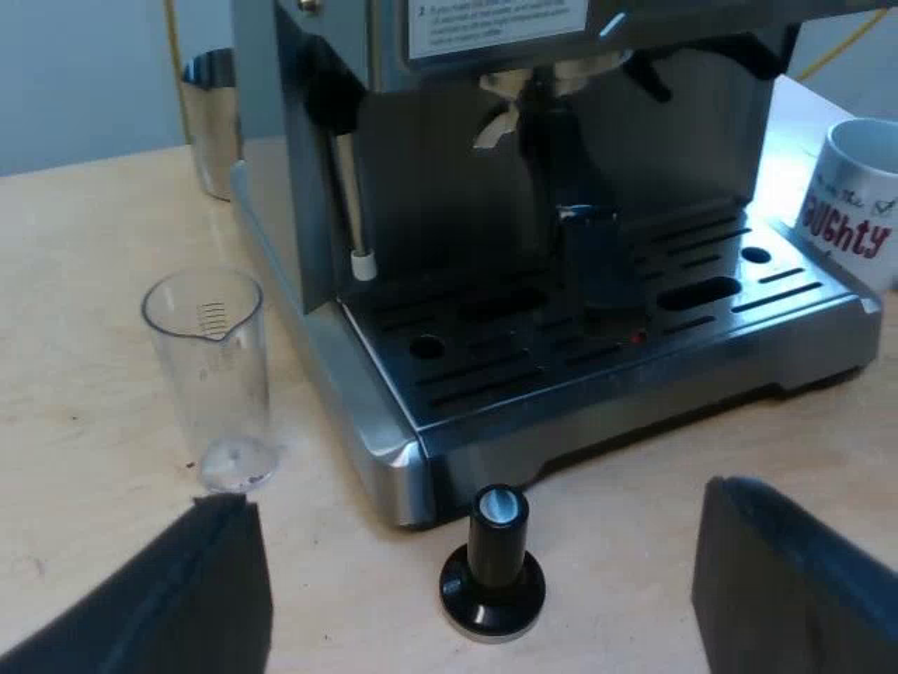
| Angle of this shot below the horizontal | 41° |
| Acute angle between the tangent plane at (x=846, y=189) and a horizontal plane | 88° |
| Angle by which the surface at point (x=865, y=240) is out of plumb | 3° |
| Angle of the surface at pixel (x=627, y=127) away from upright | 0° |
